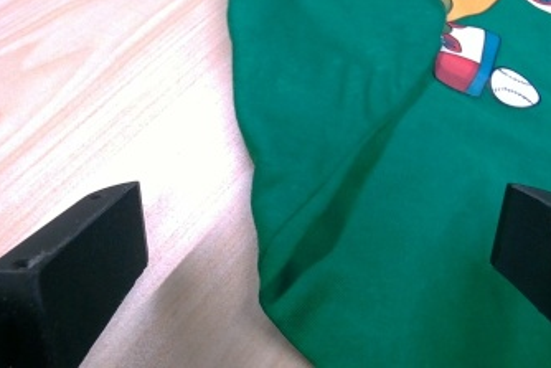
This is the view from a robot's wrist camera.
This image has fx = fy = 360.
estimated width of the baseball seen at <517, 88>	2 cm
